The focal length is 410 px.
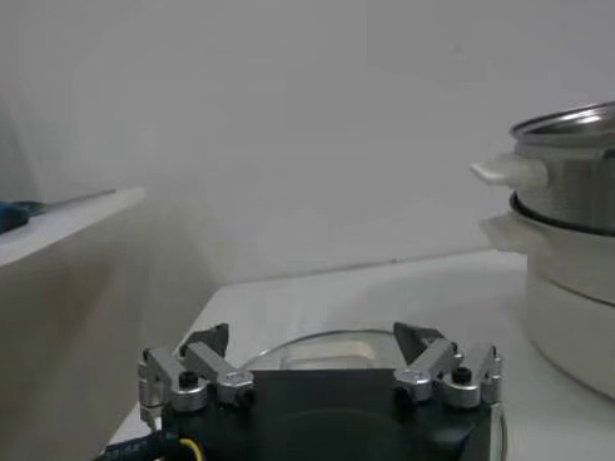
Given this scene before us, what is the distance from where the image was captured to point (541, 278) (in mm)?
383

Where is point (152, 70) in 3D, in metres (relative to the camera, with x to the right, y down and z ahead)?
(-0.260, -0.266, 0.676)

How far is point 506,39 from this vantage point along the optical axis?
62.2 cm

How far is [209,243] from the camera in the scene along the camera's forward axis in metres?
0.75

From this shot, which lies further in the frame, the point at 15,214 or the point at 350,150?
the point at 350,150

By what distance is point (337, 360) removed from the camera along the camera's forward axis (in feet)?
1.16

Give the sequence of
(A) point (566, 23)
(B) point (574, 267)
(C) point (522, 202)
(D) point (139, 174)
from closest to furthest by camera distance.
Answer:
(B) point (574, 267)
(C) point (522, 202)
(A) point (566, 23)
(D) point (139, 174)

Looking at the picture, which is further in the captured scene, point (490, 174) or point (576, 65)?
point (576, 65)

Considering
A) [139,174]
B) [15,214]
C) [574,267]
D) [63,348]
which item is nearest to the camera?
[574,267]

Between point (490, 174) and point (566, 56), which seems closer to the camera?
point (490, 174)

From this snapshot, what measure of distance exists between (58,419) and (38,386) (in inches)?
3.47

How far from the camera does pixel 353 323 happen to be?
0.54 meters

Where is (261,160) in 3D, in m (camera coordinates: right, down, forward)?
(-0.080, -0.118, 0.701)

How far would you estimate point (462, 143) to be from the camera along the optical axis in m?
0.67

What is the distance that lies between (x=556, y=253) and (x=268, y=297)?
0.43 metres

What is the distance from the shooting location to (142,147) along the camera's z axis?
0.71m

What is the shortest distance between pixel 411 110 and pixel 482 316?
33.6 cm

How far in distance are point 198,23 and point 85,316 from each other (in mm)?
597

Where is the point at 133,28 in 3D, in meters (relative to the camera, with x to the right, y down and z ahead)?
(-0.285, -0.330, 0.660)

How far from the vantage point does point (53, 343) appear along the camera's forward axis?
836 mm

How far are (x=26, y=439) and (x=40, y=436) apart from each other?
1.50 inches

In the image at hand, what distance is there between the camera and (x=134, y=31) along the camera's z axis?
66.2 centimetres

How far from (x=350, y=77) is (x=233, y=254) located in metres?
0.36
